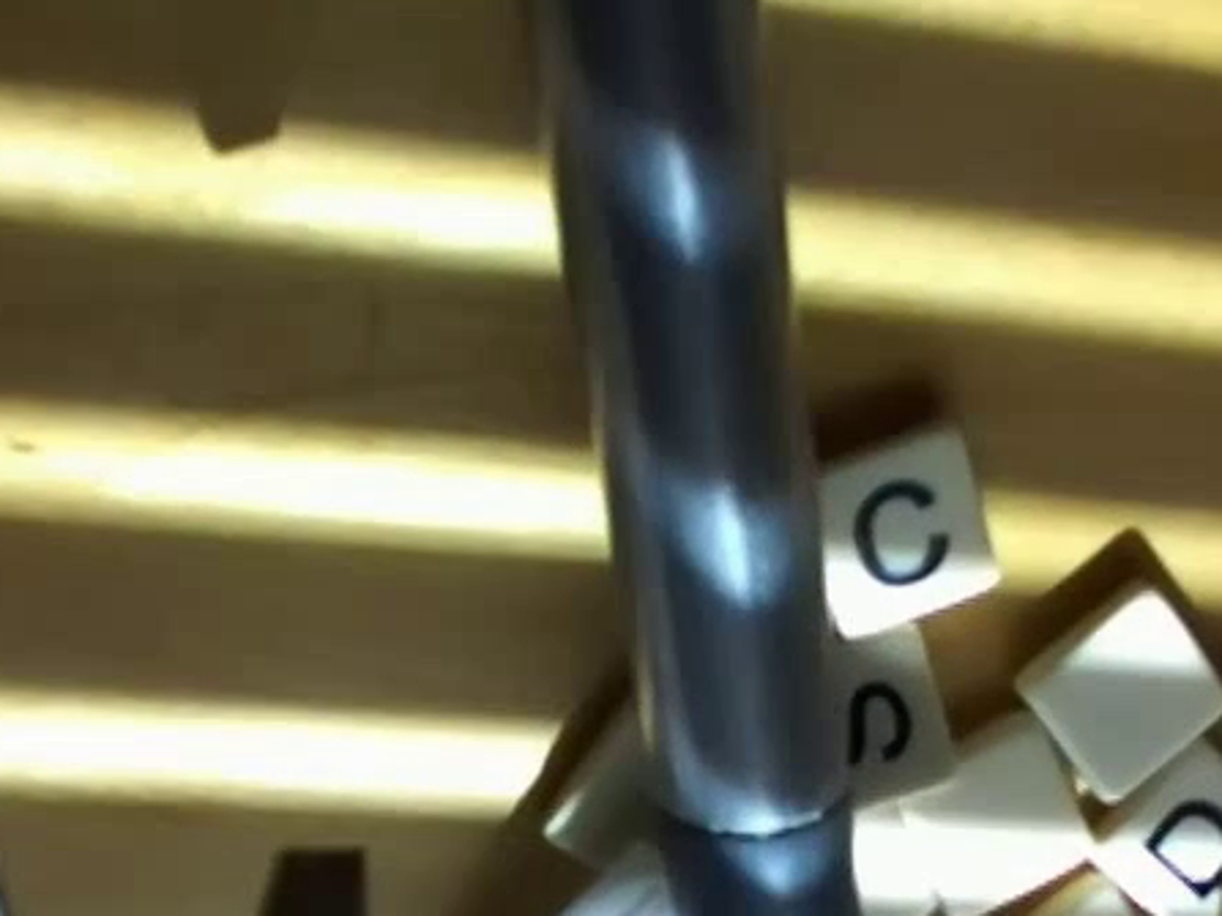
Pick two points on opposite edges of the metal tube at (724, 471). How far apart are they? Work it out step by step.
True size ≈ 1.8 cm
Edge pixels: (608, 489), (811, 458)
Size in the image = √((811 − 608)² + (489 − 458)²) = 205 px
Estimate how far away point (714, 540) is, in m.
0.171
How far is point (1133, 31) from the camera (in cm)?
20.4
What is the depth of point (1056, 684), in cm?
21.6
